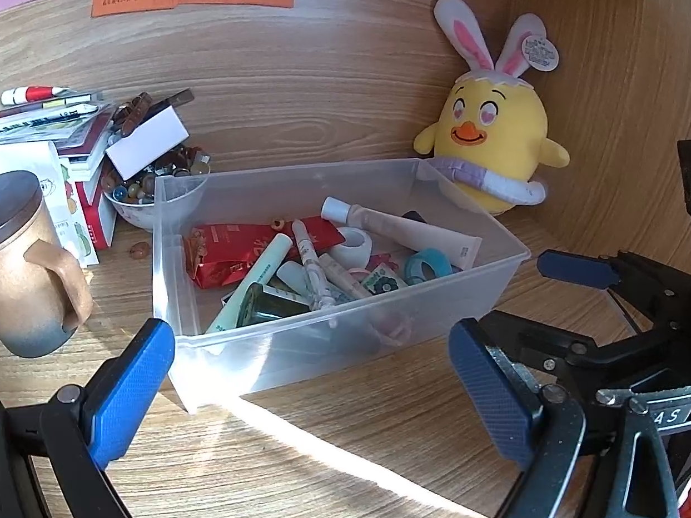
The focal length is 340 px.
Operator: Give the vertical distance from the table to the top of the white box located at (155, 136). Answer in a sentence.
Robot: Its top is 4.5 in up.
